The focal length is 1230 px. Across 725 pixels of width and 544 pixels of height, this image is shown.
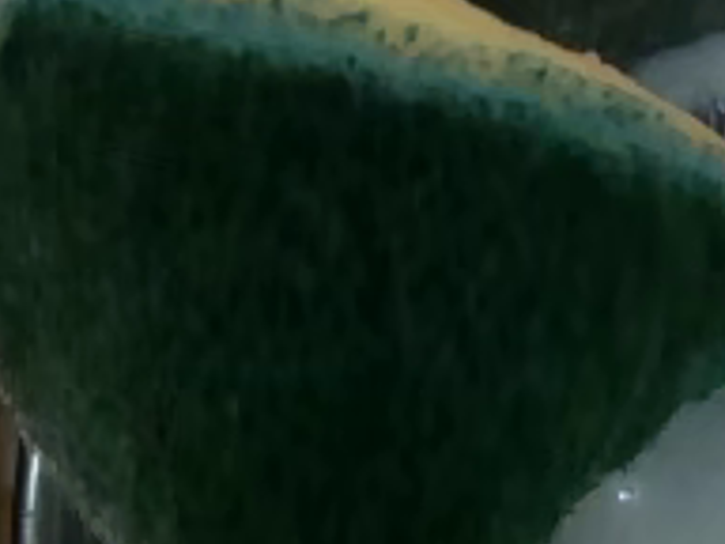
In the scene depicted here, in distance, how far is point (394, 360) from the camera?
0.070 m

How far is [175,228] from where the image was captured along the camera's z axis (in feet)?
0.228

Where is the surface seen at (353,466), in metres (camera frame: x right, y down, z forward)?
(-0.001, 0.011, 0.071)

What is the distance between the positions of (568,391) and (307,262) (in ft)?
0.057

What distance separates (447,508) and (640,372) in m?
0.014

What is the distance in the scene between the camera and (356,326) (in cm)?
6.9

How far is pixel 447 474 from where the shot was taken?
72 mm

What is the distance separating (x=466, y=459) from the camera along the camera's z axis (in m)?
0.072

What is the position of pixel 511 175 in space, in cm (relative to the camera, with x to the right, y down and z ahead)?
(0.8, -0.5, 7.0)

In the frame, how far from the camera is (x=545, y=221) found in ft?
0.231

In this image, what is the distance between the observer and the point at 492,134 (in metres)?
0.069

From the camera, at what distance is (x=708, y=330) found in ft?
0.251

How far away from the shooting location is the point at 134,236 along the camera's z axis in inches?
2.76

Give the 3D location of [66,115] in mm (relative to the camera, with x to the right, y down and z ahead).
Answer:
(-17, -9, 70)
